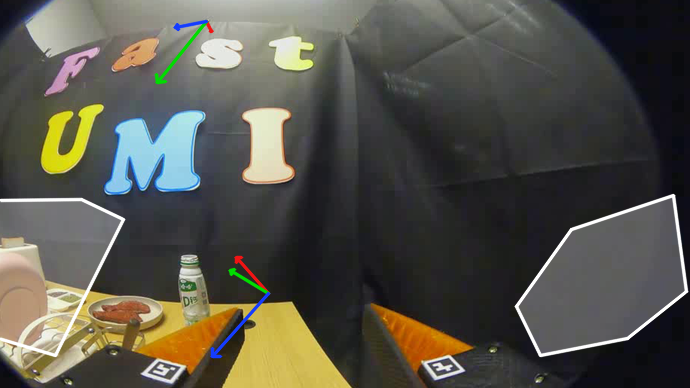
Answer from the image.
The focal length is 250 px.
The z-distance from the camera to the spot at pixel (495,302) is 15.4 in.
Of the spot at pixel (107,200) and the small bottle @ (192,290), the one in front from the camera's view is the small bottle @ (192,290).
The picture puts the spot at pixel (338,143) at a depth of 32.9 in.
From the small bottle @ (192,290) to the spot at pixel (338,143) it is 26.6 in.
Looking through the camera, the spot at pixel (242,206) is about 26.7 in away.
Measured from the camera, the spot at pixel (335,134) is 33.3 in away.
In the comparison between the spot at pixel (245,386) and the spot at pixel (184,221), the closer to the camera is the spot at pixel (245,386).
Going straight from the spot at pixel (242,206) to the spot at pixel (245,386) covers 22.4 in.
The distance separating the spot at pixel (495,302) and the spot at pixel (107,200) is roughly 41.8 in.
